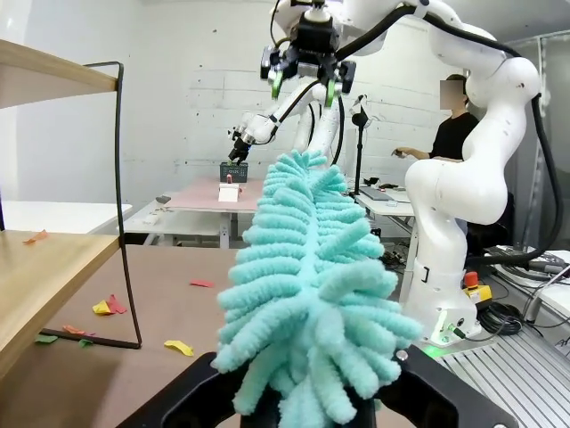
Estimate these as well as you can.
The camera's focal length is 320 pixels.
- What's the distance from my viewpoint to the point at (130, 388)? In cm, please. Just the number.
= 31.0
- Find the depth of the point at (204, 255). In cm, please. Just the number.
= 72.4
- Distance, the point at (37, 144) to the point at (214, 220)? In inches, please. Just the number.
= 47.4
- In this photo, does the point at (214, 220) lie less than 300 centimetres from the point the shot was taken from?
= yep
